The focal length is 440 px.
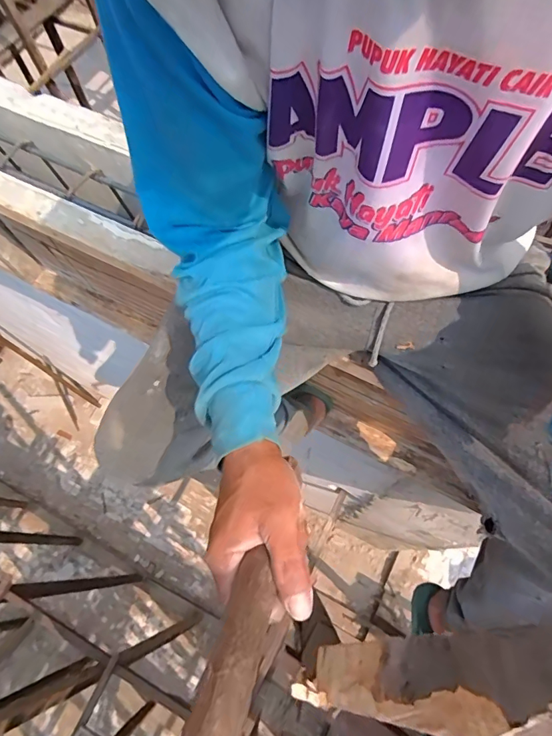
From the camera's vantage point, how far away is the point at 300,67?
253 mm

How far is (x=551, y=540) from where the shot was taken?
42.4 centimetres

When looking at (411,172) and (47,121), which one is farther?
(47,121)

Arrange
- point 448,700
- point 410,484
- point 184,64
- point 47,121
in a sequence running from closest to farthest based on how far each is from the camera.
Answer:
point 184,64 → point 448,700 → point 47,121 → point 410,484

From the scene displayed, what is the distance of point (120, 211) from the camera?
96.6 cm

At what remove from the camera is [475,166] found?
0.916 feet

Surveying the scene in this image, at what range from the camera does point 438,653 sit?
1.002 feet

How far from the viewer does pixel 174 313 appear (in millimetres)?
540

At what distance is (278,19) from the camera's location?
228 mm

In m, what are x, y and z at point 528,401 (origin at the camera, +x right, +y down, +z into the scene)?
(0.250, 0.033, 0.438)

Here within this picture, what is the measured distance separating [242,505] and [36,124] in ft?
2.87

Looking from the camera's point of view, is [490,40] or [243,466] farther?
[243,466]

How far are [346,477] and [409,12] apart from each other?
58.57 inches

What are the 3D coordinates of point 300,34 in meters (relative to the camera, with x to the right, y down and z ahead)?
(0.013, -0.177, 0.234)

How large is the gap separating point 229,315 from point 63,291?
911mm

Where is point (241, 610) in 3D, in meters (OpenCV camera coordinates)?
(-0.019, 0.134, 0.244)

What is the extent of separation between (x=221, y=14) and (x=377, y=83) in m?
0.09

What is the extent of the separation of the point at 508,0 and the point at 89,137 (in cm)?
79.4

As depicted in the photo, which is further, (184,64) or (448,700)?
(448,700)

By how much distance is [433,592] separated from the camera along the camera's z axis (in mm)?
775

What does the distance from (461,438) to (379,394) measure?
0.27m

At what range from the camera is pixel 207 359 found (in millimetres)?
363

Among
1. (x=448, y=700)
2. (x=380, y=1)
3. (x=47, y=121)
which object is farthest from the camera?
(x=47, y=121)
